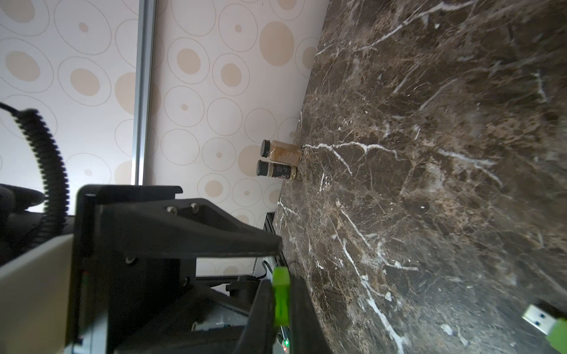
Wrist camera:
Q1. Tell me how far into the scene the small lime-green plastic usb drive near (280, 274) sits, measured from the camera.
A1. around 9.5 cm

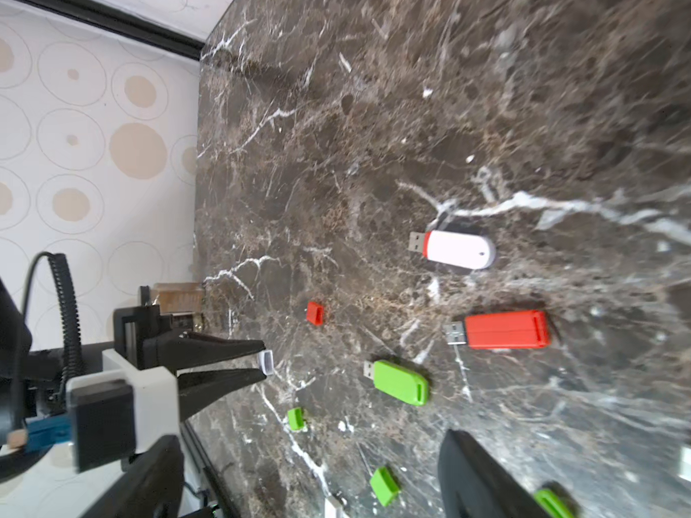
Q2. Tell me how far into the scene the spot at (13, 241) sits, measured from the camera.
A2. around 54.2 cm

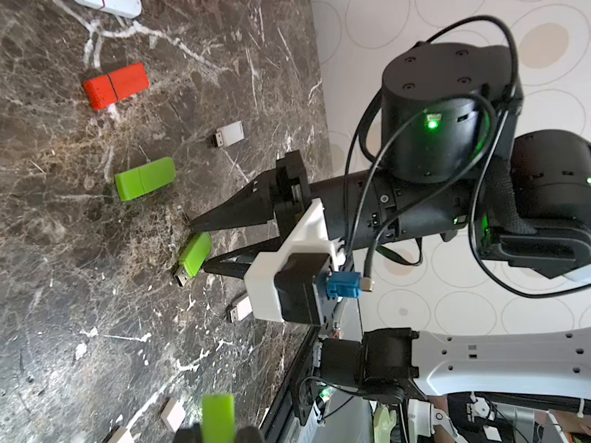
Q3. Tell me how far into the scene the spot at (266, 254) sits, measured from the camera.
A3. around 22.4 cm

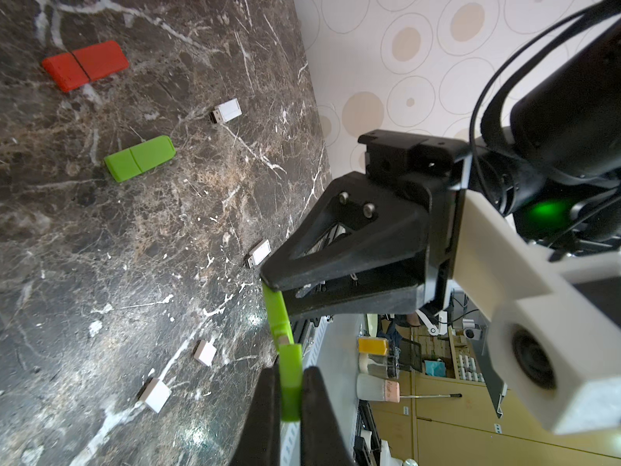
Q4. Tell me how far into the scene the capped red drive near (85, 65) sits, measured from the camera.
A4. around 15.7 cm

